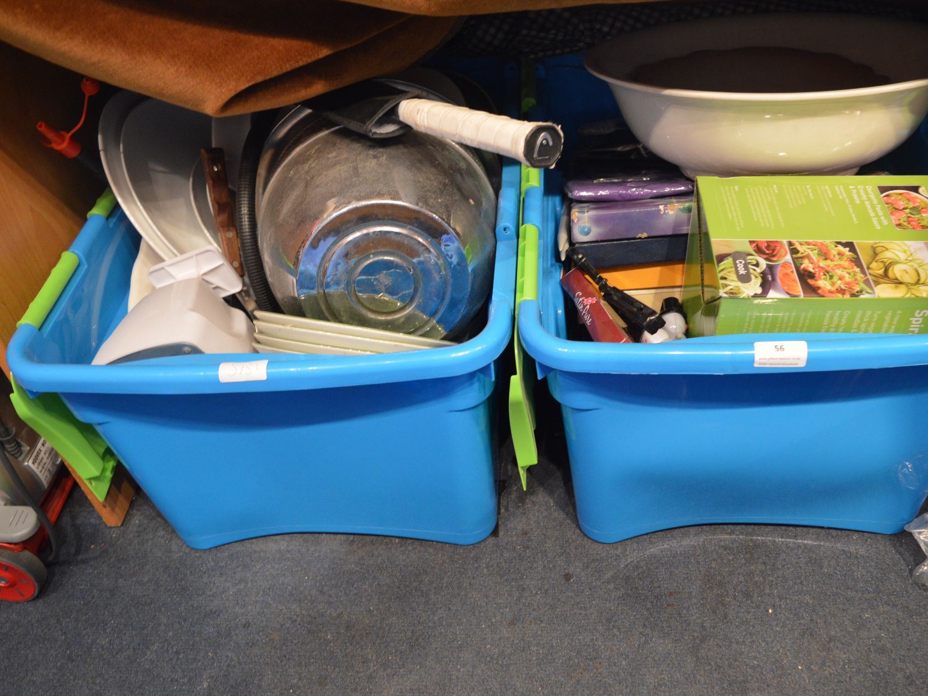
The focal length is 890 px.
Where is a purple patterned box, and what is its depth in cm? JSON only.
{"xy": [631, 219], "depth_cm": 80.2}
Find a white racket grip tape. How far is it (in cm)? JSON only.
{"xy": [486, 130], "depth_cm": 67.9}
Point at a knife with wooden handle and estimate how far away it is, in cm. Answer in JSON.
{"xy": [222, 205], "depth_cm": 82.3}
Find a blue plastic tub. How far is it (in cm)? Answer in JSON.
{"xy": [282, 419], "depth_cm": 73.0}
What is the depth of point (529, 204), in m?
0.785
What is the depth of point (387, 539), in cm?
86.9
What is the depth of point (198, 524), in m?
0.842
